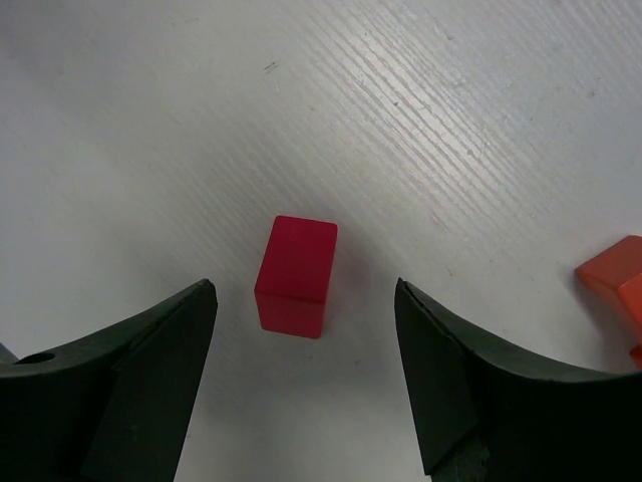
[request] Tell me if the magenta-red block would slide into a 1.3 cm opening without touching the sides. Write 1 for yes and 0 for no.
[reply] 0
[request] How long is the magenta-red block please? Measure in cm.
[reply] 5.4 cm
